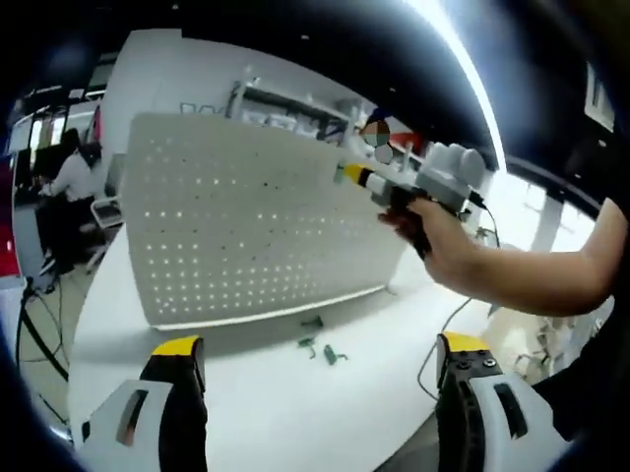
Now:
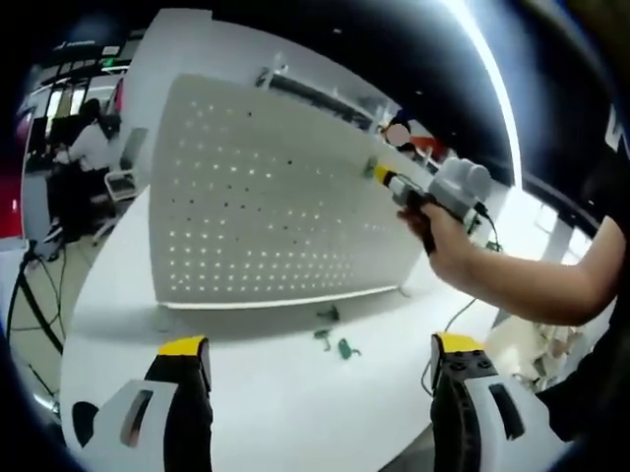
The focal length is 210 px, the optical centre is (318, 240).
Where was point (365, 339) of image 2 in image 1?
[352, 344]
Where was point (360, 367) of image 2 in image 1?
[348, 371]
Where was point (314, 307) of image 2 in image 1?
[297, 317]
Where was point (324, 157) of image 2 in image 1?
[284, 172]
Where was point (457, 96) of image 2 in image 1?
[431, 89]
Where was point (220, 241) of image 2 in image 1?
[197, 264]
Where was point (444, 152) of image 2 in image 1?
[425, 145]
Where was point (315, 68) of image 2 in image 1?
[288, 76]
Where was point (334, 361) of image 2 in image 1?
[320, 368]
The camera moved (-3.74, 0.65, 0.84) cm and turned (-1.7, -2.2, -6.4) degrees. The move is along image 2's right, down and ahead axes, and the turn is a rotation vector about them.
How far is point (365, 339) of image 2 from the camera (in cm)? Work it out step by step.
Same point in image 1: (352, 344)
Lens distortion: too large to triangulate
Depth by eye ≈ 40.9 cm
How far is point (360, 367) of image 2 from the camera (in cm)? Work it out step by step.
Same point in image 1: (348, 371)
Lens distortion: too large to triangulate
Depth by eye ≈ 33.6 cm
